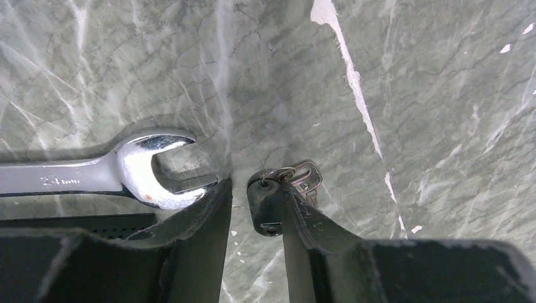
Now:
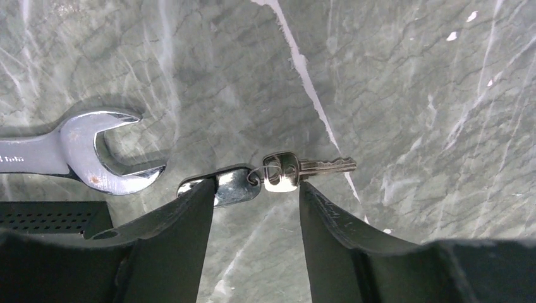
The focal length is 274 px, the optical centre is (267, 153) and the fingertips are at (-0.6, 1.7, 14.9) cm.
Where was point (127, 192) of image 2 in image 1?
[179, 207]
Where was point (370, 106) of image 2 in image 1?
[416, 118]
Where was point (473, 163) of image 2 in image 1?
[507, 165]
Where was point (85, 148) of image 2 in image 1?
[140, 168]
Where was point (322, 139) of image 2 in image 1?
[367, 149]
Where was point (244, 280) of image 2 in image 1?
[281, 275]
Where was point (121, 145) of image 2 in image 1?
[171, 162]
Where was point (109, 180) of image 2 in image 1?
[162, 197]
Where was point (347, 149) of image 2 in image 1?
[390, 158]
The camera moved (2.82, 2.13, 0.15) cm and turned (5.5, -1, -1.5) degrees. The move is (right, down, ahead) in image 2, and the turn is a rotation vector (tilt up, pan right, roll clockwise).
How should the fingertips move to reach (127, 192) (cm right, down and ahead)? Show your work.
Same point in image 1: (179, 207)
Lens distortion: small
With the camera's turn undone = (179, 207) rotated by (-5.5, 1, 1.5) degrees = (180, 232)
Disparity in x = 180 - 127 = 53 px
Pixels from centre = 180 - 267 = -87 px
Depth = (focal length · move right - pixels from centre · move ahead) / disparity = (274 · 2.82 - (-87) · 0.15) / 53 = (772.68 - (-13.05)) / 53 = 785.73 / 53 = 14.8 cm
Right of the camera = (x - centre x) · depth / focal length = (127 - 267) · 14.8 / 274 = -7.6 cm
Down from the camera = (y - centre y) · depth / focal length = (192 - 153) · 14.8 / 274 = 2.1 cm
Offset = (right, down, depth) - fingertips = (-7.6, 2.1, 14.8) - (-0.6, 1.7, 14.9) = (-7.0, 0.4, -0.1) cm
Between the fingers? no
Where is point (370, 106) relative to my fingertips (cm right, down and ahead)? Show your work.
Same point in image 1: (416, 118)
Lens distortion: small
With the camera's turn undone = (416, 118) rotated by (-5.5, 1, 1.5) degrees = (422, 148)
Disparity in x = 422 - 370 = 52 px
Pixels from centre = 422 - 267 = 155 px
Depth = (focal length · move right - pixels from centre · move ahead) / disparity = (274 · 2.82 - 155 · 0.15) / 52 = (772.68 - 23.25) / 52 = 749.43 / 52 = 14.4 cm
Right of the camera = (x - centre x) · depth / focal length = (370 - 267) · 14.4 / 274 = 5.4 cm
Down from the camera = (y - centre y) · depth / focal length = (106 - 153) · 14.4 / 274 = -2.5 cm
Offset = (right, down, depth) - fingertips = (5.4, -2.5, 14.4) - (-0.6, 1.7, 14.9) = (6.0, -4.2, -0.5) cm
Between the fingers? no
